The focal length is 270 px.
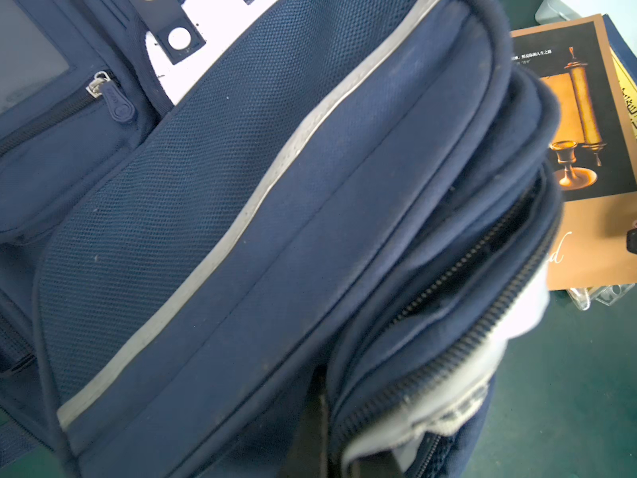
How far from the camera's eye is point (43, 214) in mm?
180

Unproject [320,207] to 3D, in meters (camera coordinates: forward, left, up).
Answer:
(0.089, -0.001, 0.010)

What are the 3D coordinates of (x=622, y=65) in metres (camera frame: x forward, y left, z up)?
(0.232, -0.289, 0.154)

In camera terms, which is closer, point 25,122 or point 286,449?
point 286,449

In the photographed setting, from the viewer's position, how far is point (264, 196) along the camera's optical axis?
0.320ft

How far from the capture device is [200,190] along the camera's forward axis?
0.126 metres

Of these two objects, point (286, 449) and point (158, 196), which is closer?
point (286, 449)

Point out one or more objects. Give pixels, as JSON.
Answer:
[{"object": "clear plastic box", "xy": [601, 293]}]

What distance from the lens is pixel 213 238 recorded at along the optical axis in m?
0.118

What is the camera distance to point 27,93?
0.181 metres

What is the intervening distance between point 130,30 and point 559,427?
428mm

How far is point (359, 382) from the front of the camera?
0.245 feet

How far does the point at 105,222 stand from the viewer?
14.0 centimetres

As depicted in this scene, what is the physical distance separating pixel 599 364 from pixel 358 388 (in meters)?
0.286

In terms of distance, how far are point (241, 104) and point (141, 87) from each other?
0.105 metres

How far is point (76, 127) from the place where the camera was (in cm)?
18.2

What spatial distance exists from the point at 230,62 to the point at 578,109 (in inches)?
11.03

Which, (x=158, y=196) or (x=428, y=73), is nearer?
(x=428, y=73)
